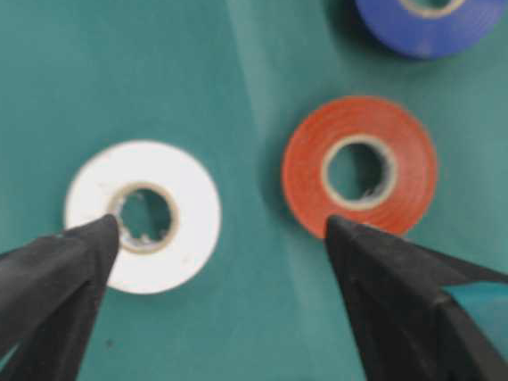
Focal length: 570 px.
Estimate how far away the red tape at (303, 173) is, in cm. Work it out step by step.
Actual span: about 7.7 cm
Opposite edges: (281, 169), (437, 162)
Apparent span = sqrt((437 - 281)^2 + (169 - 162)^2) = 156 px
Distance = focal length * actual span / apparent span = 570 * 7.7 / 156 = 28.1 cm
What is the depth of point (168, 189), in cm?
28.4
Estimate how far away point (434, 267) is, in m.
0.114
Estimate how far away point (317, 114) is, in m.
0.279
